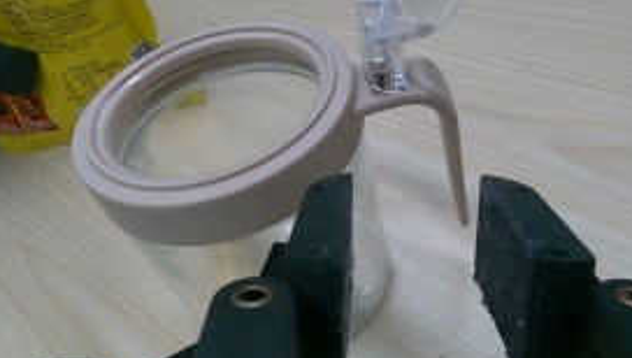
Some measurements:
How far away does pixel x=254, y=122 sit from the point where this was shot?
0.189 metres
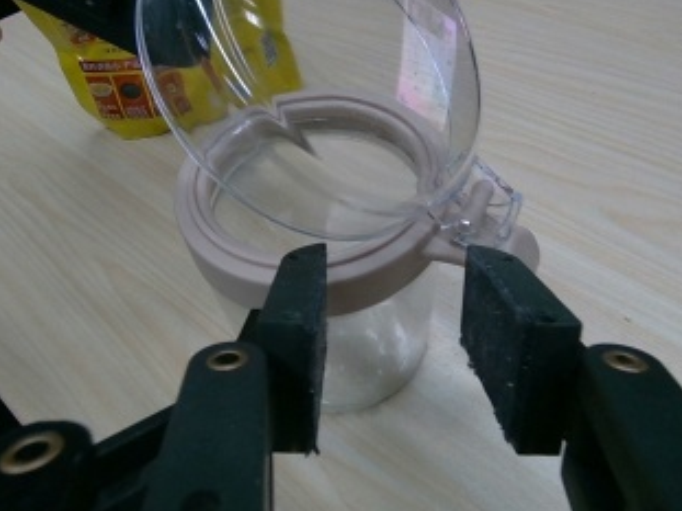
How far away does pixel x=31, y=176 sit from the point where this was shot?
0.291 metres
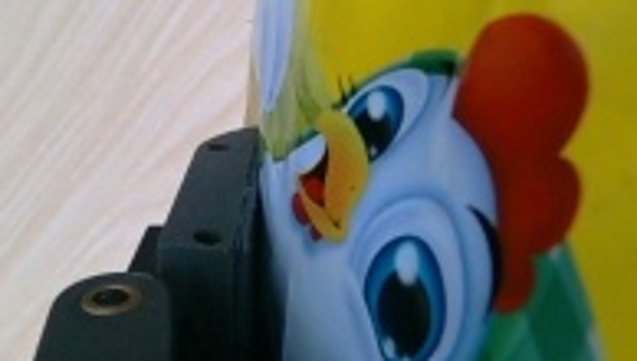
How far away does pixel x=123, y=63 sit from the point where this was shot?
0.269 metres
